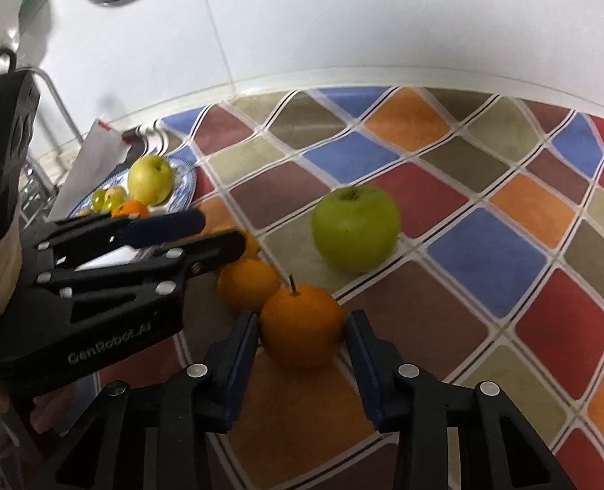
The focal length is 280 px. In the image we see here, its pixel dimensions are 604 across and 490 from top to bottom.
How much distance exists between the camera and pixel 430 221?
181 millimetres

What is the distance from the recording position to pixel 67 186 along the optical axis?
0.921ft

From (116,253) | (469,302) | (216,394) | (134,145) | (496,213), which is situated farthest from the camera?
(134,145)

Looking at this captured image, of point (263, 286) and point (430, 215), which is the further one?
point (430, 215)

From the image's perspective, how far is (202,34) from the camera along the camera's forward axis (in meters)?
0.250

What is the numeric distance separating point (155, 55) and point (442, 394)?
43.2cm

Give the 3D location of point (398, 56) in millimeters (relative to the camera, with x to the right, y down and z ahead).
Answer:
(101, -198, 236)

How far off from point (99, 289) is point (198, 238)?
57 mm

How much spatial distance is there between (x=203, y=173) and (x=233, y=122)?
0.267 ft

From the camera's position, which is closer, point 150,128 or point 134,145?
point 150,128

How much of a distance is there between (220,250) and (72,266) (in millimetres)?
88

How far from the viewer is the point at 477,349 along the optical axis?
0.120m

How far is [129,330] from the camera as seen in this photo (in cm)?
7.6

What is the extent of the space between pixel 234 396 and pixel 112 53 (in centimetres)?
45.9

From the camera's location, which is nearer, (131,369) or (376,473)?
(376,473)

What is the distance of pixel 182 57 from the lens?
0.912 ft

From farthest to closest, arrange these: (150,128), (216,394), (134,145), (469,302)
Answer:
(134,145) > (150,128) > (469,302) > (216,394)

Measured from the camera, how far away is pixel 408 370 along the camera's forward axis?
2.85 inches

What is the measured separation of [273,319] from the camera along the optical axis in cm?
11.3

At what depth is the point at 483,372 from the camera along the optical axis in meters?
0.111

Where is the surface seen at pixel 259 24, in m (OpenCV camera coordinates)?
(-0.047, -0.240, 0.237)

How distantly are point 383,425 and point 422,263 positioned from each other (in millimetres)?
118

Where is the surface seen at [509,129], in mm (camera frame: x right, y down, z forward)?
(215, -119, 214)
